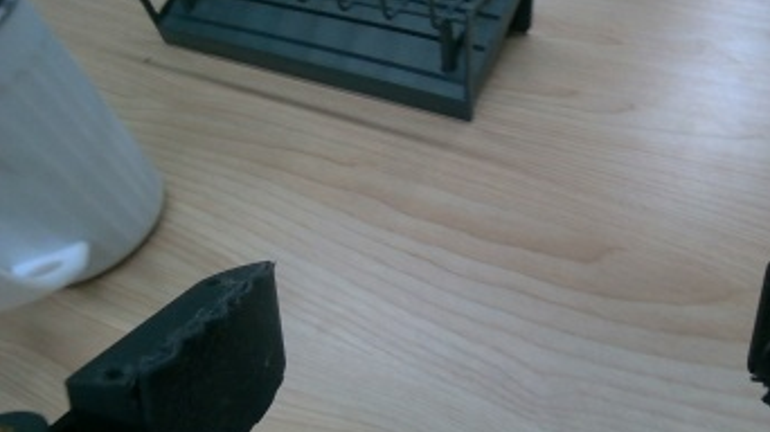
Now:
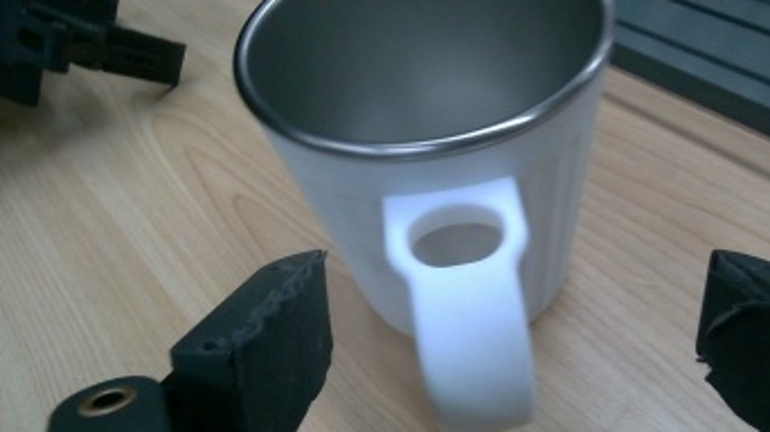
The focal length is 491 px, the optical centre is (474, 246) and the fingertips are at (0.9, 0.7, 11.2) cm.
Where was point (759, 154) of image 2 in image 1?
[330, 101]
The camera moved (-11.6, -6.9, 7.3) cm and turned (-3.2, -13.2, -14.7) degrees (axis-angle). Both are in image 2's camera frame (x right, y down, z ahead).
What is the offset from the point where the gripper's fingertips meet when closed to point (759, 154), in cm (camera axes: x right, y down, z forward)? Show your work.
In image 1: (330, 101)
Lens distortion: small
With the camera's turn undone = (330, 101) rotated by (3.2, 13.2, 14.7) degrees = (488, 58)
Shift in x = 488 − 759 = -271 px
Pixels from centre = 488 − 474 = 14 px
Depth = (focal length × move right − pixels from centre × move ahead) ÷ shift = (491 × (-11.6) − 14 × 7.3) ÷ (-271) = (-5695.6 − 102.2) ÷ (-271) = -5797.8 ÷ (-271) = 21.4 cm
Right of the camera ≈ 12.6 cm
Down from the camera ≈ -4.1 cm
Offset = (right, down, depth) − fingertips = (12.6, -4.1, 21.4) − (0.9, 0.7, 11.2) = (11.7, -4.8, 10.2) cm
Is that point where the fingertips would close? no
